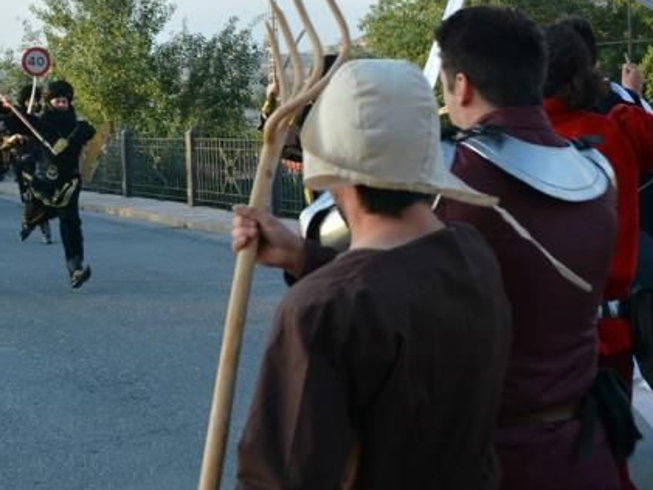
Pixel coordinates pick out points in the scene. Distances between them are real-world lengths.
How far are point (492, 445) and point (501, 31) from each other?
970 millimetres

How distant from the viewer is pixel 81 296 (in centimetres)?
1088

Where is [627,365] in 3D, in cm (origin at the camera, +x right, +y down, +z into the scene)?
(89, 36, 356)

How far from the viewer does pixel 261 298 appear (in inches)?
408

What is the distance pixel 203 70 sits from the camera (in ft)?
102

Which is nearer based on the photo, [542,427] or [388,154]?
[388,154]

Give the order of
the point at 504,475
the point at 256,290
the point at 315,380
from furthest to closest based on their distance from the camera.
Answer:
the point at 256,290 → the point at 504,475 → the point at 315,380

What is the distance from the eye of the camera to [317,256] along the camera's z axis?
96.9 inches

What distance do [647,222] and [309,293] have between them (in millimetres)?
2993

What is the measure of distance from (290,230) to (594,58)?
1.60 meters

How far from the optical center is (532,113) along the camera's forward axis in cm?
274

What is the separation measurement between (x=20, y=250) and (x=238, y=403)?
824 centimetres

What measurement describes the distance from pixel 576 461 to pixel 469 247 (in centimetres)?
72

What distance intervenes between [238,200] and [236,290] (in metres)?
17.5

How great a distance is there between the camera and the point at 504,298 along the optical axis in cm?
210

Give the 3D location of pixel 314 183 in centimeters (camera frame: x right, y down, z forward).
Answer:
(-2, -10, 208)

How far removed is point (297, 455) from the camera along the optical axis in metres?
1.81

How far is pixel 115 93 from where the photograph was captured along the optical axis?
99.9ft

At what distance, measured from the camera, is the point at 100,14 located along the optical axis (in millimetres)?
30479

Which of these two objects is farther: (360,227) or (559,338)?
(559,338)

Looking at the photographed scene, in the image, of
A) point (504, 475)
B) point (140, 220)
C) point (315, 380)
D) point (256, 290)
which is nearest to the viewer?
point (315, 380)

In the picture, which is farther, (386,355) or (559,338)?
(559,338)

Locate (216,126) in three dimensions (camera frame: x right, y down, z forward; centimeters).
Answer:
(-275, -299, 3091)
